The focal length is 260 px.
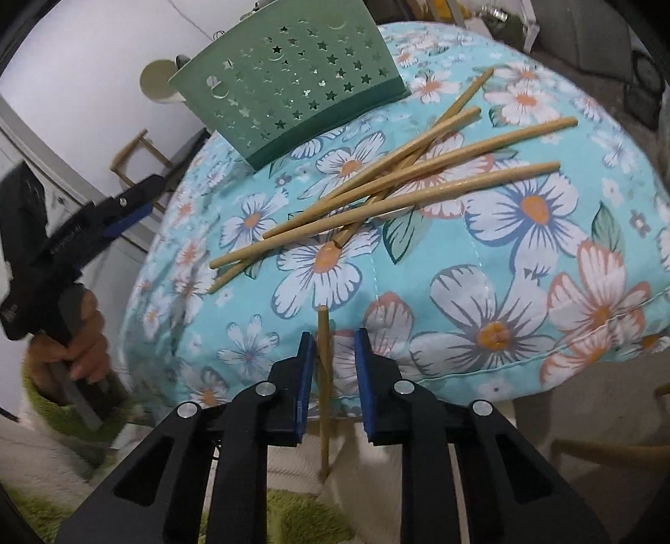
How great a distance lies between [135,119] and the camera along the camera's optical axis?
3.304ft

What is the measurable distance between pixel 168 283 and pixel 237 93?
20.0 cm

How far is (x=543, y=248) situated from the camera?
9.0 cm

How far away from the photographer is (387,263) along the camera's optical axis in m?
0.124

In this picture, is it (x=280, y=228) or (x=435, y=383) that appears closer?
(x=435, y=383)

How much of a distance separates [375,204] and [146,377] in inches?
10.82

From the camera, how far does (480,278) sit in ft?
0.330

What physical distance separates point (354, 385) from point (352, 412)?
1.7 cm

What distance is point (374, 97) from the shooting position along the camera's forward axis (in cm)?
20.7

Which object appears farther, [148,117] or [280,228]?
[148,117]

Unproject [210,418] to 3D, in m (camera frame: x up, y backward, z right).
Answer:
(-0.047, -0.066, -0.039)

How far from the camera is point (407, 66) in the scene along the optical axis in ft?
0.747

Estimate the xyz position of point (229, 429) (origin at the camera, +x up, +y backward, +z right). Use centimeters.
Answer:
(-4.4, -5.9, -3.0)

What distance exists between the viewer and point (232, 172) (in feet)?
0.926

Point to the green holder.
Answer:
[289, 82]

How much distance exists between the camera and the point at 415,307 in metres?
0.109

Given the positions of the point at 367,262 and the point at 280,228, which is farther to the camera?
the point at 280,228

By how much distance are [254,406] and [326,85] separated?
0.244 meters
